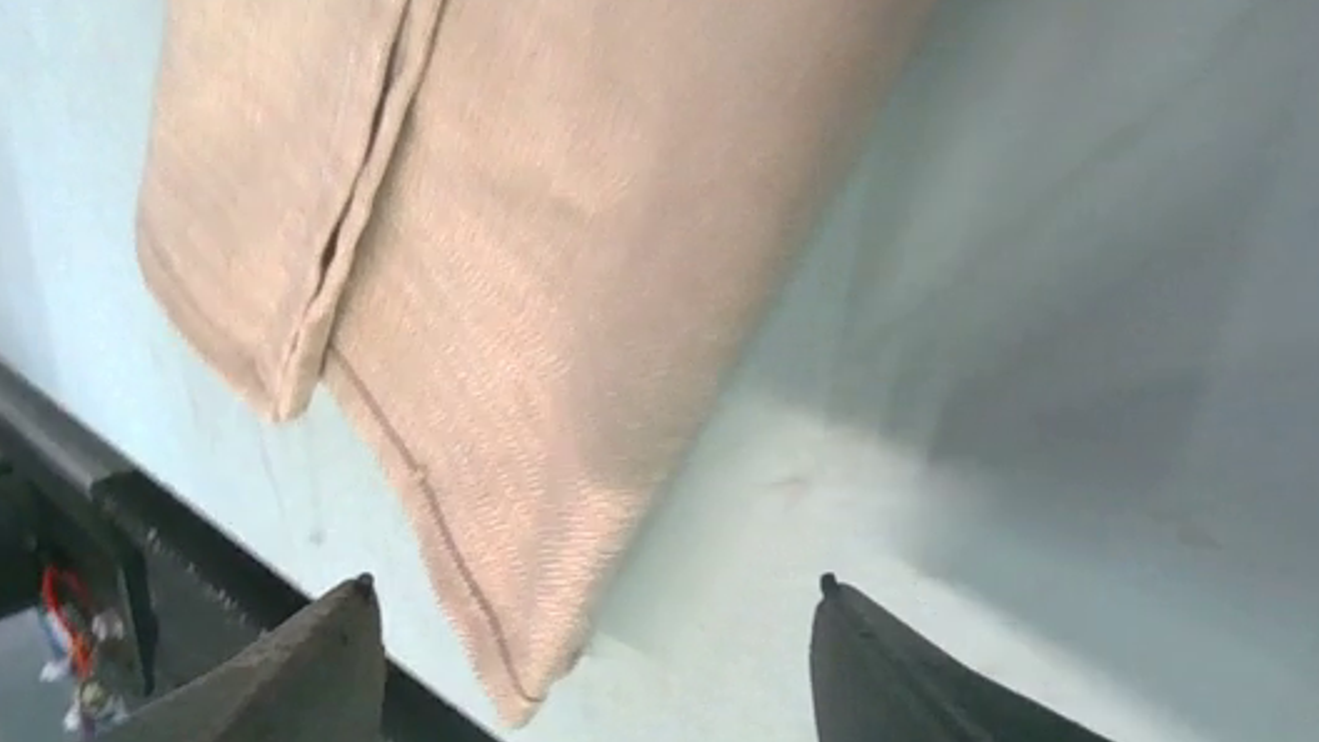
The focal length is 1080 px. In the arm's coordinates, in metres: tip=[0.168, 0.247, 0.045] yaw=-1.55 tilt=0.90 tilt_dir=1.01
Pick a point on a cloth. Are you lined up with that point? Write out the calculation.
Cloth: at (520, 88)
Spot straight below the gripper: (773, 514)
Error right in the picture ≈ -0.051 m
Error up in the picture ≈ 0.062 m
Picture right, in the arm's axes = (cos(yaw), sin(yaw)) = (cos(-1.55), sin(-1.55)) = (0.021, -1.000)
Picture up, in the arm's axes = (-sin(yaw), cos(yaw)) = (1.000, 0.021)
Move = error right · picture right + error up · picture up = -0.051 · (0.021, -1.000) + 0.062 · (1.000, 0.021) = (0.061, 0.052) m
Target = tip + move = (0.168, 0.247) + (0.061, 0.052) = (0.229, 0.299) m
Length of the move = √(0.061² + 0.052²) = 0.080 m
Lined up (within 0.02 m)? 0.080 ≥ 0.02, so no
